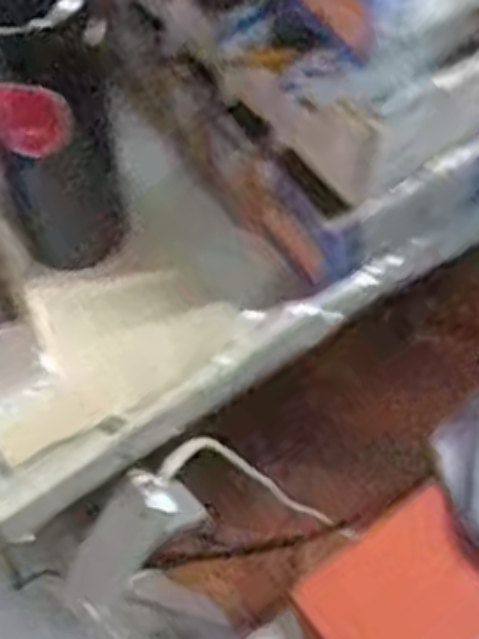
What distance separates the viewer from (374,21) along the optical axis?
0.59 metres

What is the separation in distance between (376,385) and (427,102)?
1.622ft

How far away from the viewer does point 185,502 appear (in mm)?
763

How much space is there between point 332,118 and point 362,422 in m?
0.51

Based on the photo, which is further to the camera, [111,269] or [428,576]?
[111,269]

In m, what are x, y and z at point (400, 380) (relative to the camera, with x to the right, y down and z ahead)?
(0.162, 0.061, 1.084)

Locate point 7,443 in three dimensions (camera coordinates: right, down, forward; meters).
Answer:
(-0.148, 0.079, 0.668)

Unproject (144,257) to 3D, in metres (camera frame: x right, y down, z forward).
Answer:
(-0.067, -0.044, 0.745)

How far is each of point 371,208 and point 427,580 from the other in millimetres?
263

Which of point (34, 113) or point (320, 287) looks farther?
point (320, 287)

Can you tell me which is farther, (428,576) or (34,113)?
(34,113)

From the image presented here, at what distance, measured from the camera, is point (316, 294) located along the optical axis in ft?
2.37

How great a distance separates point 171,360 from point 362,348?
1.307ft

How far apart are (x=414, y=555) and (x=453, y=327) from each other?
596 mm

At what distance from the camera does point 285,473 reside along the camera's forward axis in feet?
3.56

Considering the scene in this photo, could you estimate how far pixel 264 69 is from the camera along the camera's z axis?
66.8cm

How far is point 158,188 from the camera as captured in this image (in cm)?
75.7

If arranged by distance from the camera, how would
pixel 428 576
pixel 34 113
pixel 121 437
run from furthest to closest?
1. pixel 121 437
2. pixel 34 113
3. pixel 428 576

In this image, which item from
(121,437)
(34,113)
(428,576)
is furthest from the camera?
(121,437)

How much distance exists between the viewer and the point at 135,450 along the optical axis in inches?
27.15

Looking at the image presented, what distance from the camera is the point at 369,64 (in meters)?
0.61

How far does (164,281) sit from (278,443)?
384 mm

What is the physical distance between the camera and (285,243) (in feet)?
2.35
